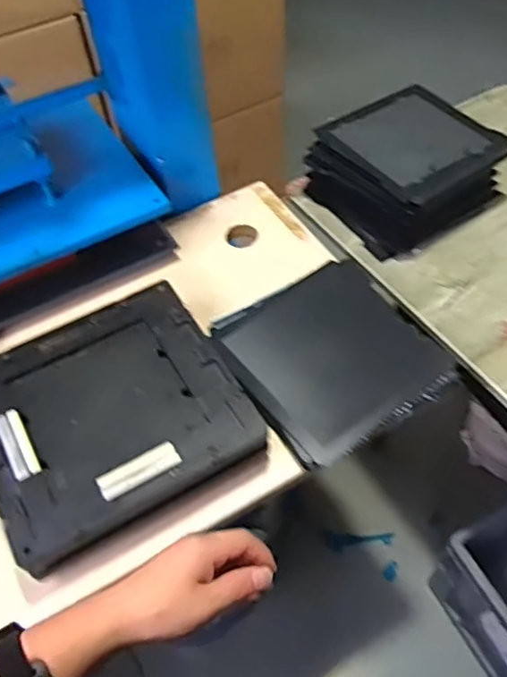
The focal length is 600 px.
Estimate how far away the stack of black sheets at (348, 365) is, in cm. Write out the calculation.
Edge pixels: (267, 422), (413, 325)
True size ≈ 22.4 cm
Size in the image = √((413 - 267)² + (422 - 325)²) = 175 px
Distance = focal length · true size / size in the image = 600 · 22.4 / 175 = 76.8 cm
